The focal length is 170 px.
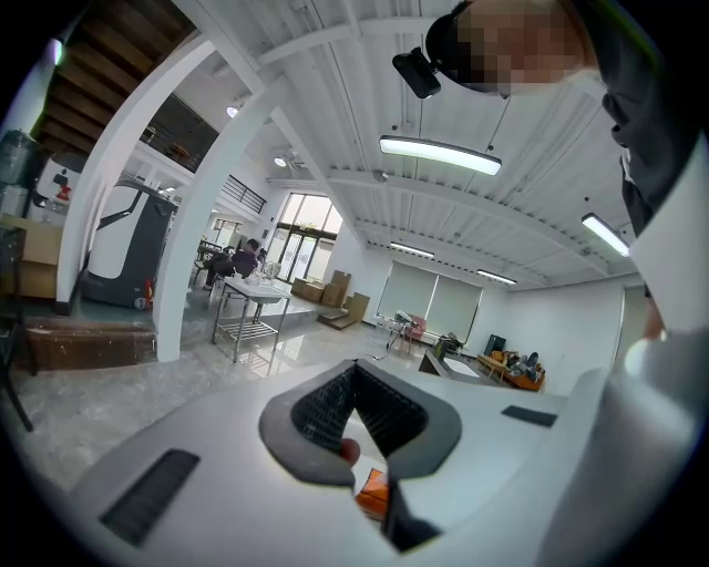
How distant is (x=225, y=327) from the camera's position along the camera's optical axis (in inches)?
63.68

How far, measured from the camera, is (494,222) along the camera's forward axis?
7.257 ft

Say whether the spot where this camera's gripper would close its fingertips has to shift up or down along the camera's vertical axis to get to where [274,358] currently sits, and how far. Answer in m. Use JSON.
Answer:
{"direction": "down", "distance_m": 0.902}

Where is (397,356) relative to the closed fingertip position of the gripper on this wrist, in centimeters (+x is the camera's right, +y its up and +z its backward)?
(92.1, -158.8, -321.0)

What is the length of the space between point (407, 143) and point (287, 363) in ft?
8.682

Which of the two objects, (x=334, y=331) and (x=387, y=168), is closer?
(x=387, y=168)

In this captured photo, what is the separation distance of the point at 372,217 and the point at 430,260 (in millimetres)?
2159

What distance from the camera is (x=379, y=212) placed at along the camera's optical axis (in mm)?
3475

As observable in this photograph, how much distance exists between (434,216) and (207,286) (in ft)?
13.818

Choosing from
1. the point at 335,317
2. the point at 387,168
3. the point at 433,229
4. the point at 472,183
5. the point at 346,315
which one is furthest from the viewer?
the point at 346,315

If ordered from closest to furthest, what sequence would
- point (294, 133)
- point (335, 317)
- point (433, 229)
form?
1. point (294, 133)
2. point (433, 229)
3. point (335, 317)

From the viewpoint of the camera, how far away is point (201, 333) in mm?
1363

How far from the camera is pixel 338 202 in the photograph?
10.117 feet

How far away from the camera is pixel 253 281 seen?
1.815 meters

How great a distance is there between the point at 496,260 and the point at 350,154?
3906mm

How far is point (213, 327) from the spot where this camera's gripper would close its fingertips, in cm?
216.0

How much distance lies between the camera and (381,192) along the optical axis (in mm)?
2715

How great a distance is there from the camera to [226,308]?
188.9 cm

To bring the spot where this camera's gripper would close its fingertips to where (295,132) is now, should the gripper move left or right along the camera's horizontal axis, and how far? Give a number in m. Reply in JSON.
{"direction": "left", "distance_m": 0.683}

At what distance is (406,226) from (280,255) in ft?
12.889

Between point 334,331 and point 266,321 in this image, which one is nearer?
point 266,321

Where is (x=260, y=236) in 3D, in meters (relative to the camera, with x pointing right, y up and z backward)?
(-3.225, 1.497, -5.301)

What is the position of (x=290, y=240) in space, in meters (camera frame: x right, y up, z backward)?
(-2.026, 1.246, -5.143)

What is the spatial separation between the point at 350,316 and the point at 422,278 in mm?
2473

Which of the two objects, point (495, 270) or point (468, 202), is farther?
point (495, 270)

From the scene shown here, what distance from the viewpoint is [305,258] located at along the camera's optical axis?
506.0cm

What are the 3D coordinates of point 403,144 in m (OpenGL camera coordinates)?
(0.463, 1.245, -1.260)
